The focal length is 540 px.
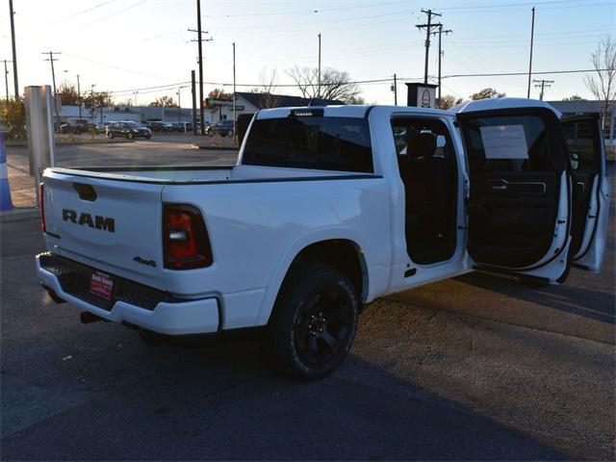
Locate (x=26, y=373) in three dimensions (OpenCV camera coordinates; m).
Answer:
(-2.01, 1.02, 3.88)

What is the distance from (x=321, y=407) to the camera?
11.2 ft

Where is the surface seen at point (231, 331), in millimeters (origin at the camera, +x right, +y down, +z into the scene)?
(-455, 599, 3227)

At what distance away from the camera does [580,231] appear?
16.6 feet

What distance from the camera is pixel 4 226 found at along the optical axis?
9906 mm

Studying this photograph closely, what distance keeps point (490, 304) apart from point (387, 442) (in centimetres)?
287

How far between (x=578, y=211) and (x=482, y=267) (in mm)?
1015

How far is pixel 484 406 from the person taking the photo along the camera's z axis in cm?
346

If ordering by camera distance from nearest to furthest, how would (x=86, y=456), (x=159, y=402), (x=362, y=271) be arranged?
(x=86, y=456) < (x=159, y=402) < (x=362, y=271)

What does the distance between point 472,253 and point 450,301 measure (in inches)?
28.8

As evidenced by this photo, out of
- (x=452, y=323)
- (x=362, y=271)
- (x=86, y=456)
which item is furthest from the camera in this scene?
(x=452, y=323)

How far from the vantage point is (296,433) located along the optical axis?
10.2 ft

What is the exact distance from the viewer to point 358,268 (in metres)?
4.15

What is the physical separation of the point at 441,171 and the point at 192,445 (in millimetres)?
3568

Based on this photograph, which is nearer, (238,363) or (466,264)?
(238,363)

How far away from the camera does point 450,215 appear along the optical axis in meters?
5.20

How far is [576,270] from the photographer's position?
22.7 ft

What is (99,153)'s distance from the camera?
97.5 feet

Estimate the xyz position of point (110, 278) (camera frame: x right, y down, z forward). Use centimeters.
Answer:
(-126, 30, 346)

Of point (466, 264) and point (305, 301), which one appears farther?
point (466, 264)

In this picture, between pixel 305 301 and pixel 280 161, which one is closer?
pixel 305 301

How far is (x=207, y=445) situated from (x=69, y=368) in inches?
61.3

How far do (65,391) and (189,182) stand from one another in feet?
5.78
